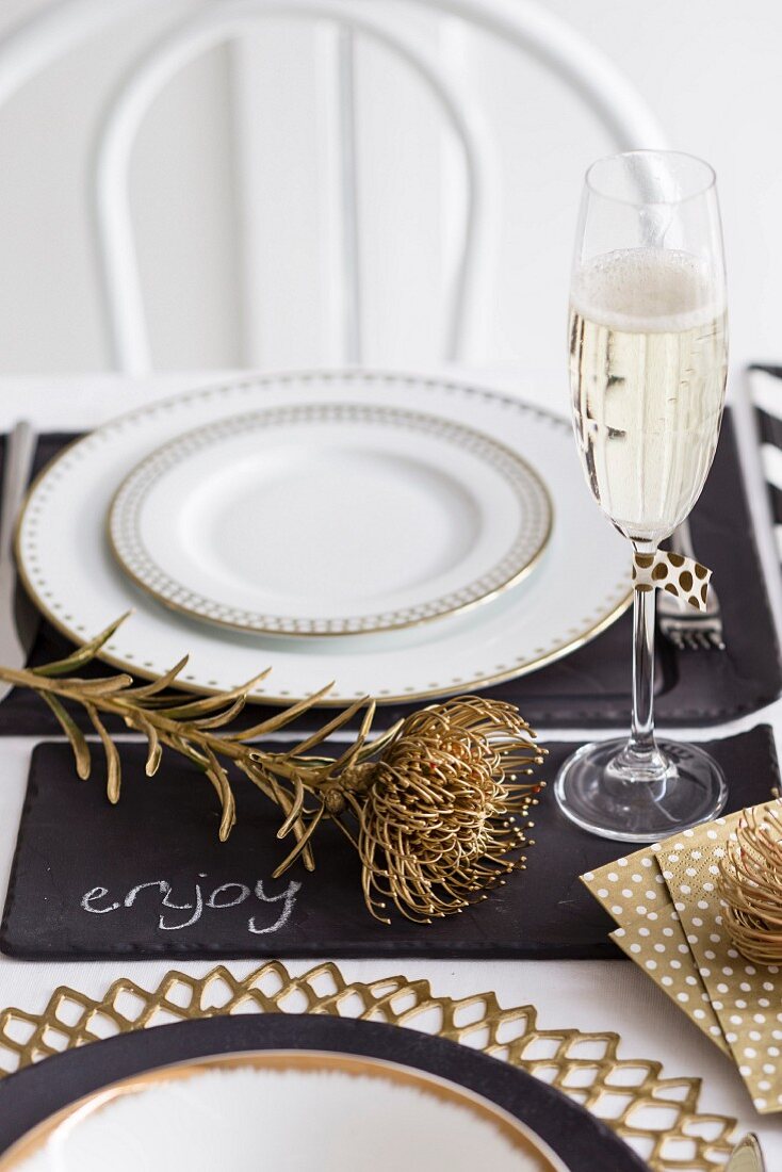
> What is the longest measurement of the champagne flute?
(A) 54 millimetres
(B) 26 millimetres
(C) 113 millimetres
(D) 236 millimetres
D
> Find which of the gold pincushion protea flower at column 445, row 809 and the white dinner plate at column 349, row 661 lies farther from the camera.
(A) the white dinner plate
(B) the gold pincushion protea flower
A
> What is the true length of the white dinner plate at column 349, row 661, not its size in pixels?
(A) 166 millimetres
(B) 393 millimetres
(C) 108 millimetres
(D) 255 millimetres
D
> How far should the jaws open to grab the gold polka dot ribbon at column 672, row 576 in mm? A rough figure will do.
15 millimetres
